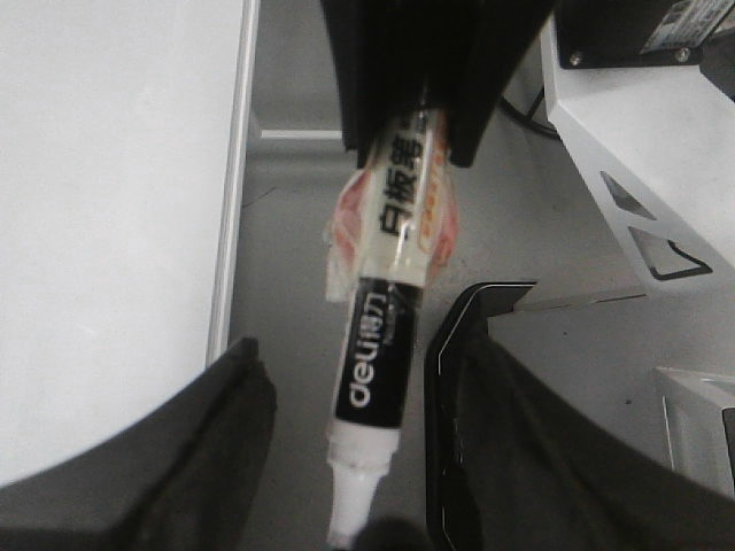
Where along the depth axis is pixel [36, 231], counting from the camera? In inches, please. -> 12.5 inches.
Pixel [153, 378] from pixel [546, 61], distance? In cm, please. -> 34.6 centimetres.
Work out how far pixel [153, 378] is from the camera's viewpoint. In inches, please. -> 14.6 inches.
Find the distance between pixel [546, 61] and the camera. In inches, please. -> 15.9 inches.
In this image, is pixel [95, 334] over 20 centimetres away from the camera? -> Yep.
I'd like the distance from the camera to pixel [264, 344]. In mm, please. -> 1131 millimetres.
